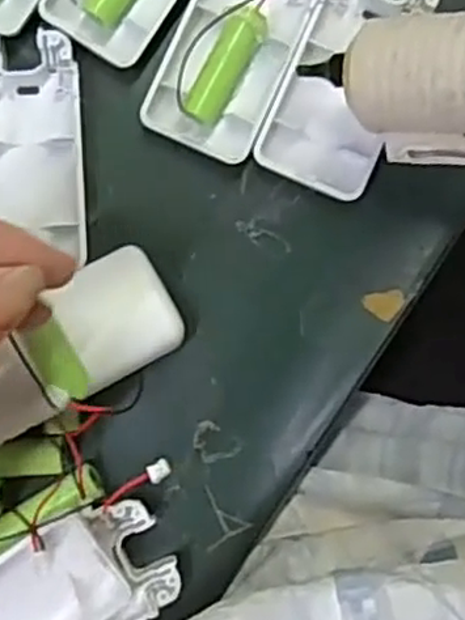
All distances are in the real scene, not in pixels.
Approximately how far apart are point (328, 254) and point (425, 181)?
4.8 centimetres

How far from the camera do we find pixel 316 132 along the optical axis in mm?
333

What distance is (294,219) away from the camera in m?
0.338

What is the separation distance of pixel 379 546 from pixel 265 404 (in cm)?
6.7

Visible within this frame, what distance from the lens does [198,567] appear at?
345mm

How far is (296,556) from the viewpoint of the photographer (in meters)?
0.340

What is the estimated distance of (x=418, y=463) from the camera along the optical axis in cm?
39.4

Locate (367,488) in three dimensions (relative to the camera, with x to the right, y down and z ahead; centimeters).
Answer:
(5.6, 7.4, 36.4)

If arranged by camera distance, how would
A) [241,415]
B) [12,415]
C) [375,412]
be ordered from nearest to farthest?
1. [12,415]
2. [241,415]
3. [375,412]

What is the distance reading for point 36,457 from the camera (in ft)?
1.088

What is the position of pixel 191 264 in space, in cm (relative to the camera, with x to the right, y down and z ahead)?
(-1.7, -1.9, 34.1)

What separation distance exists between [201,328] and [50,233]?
0.237 feet

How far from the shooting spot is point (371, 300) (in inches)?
13.34

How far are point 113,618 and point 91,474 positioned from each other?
0.054 meters

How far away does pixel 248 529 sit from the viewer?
1.127ft

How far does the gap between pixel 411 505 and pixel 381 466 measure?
0.128 feet

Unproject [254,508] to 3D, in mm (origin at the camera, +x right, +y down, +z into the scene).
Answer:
(9, 77, 342)

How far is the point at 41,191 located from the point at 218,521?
0.150m

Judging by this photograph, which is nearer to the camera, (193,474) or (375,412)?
(193,474)

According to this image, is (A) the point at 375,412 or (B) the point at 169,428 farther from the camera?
(A) the point at 375,412

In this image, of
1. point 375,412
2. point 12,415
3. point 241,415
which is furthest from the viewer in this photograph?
point 375,412

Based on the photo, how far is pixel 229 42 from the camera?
320 millimetres

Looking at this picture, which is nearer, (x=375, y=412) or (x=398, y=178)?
(x=398, y=178)
